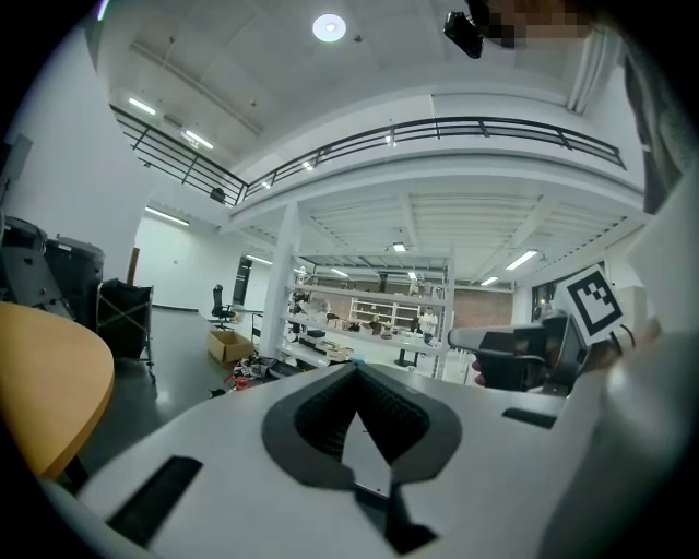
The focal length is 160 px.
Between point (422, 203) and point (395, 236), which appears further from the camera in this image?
point (395, 236)

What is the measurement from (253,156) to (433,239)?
561.1 centimetres

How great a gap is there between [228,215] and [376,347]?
5.342m

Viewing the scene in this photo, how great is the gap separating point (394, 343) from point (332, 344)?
3.404 feet

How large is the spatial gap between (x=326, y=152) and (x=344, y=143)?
0.365m

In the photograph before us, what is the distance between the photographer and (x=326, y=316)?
6.294 ft

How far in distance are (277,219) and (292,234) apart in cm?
165.8

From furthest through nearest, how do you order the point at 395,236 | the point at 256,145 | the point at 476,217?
the point at 256,145, the point at 395,236, the point at 476,217

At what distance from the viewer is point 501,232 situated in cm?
224.7

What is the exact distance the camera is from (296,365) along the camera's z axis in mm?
2099

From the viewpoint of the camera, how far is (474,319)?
478.5 centimetres

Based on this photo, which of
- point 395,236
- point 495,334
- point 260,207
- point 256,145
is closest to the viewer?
point 495,334

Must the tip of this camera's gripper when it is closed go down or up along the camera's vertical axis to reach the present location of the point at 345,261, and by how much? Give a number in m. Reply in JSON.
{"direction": "up", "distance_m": 0.359}

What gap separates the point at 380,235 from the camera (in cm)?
348.5

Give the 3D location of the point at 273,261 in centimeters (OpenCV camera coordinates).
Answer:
(-112.5, -28.8, 217.2)

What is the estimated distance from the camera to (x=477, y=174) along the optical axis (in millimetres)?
1164

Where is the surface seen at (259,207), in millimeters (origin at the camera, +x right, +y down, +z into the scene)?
(-1799, -1416, 2742)

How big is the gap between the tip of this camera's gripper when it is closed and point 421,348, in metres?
1.416

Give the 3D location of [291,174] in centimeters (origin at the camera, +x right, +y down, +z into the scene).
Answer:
(-126.1, -217.8, 285.8)

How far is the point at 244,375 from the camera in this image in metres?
1.458

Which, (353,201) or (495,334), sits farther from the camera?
(353,201)

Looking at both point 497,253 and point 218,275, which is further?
point 218,275

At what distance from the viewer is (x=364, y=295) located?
62.71 inches

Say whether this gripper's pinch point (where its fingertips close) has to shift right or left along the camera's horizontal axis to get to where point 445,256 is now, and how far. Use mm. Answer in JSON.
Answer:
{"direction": "right", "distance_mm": 793}

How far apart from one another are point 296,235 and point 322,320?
129.1 centimetres

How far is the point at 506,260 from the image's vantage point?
3.120 meters

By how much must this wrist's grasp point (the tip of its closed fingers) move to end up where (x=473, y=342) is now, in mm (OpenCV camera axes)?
(121, 12, 39)
